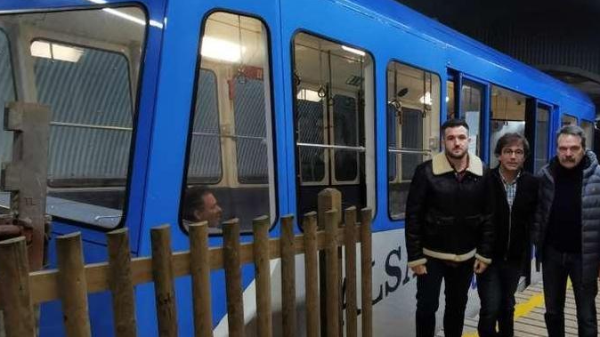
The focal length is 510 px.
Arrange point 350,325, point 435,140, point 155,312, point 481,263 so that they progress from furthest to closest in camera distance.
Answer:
point 435,140, point 481,263, point 350,325, point 155,312

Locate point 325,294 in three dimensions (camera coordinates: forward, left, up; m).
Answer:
(2.53, -0.13, -0.62)

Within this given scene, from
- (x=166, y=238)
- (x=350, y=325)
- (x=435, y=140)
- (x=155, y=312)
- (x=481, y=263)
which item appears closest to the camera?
(x=166, y=238)

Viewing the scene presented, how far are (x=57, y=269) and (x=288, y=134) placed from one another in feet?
4.13

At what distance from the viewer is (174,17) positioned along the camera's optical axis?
6.85 ft

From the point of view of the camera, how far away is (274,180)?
2.42 meters

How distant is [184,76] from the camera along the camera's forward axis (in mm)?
2137

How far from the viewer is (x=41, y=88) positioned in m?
3.27

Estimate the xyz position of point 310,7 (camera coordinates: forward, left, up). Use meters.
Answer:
(2.65, -0.05, 0.83)

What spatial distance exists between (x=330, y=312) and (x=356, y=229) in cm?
43

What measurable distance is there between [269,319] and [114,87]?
2.28 meters

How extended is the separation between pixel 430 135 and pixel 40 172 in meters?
2.95

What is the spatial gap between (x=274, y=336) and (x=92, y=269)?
4.09 feet

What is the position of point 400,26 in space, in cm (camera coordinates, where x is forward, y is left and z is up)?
(344, -67, 95)

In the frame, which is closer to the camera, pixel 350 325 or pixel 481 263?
pixel 350 325

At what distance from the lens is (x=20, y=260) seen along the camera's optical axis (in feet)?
4.51

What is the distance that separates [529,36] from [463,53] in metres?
8.29

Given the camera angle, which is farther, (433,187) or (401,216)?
(401,216)

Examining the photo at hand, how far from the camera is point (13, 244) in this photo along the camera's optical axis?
1.36m

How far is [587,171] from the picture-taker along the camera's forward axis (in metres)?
3.03

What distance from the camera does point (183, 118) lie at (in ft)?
7.04

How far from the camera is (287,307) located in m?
2.23

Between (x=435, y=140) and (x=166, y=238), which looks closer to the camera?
(x=166, y=238)
